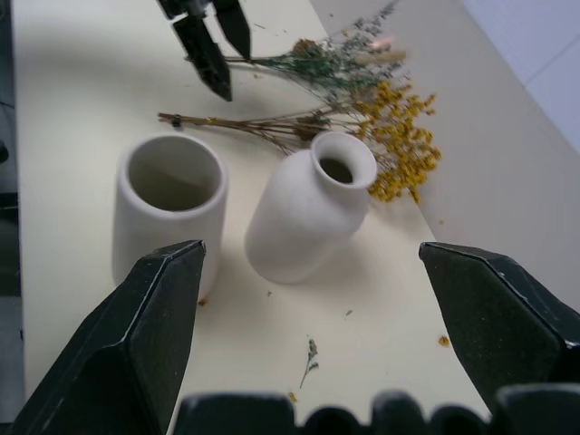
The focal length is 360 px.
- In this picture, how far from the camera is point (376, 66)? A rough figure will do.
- It's roughly 50 centimeters from the lens.
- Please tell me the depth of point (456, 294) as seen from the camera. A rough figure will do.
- About 9 centimeters from the camera.
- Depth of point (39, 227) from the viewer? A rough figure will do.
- It's 28 centimeters away.
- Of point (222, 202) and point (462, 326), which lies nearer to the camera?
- The nearer one is point (462, 326).
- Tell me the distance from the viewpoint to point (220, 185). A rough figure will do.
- Somewhere near 20 centimeters.
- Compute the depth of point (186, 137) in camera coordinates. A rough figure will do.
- The depth is 20 centimeters.
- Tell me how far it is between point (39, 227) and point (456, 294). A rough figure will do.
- It's about 31 centimeters.
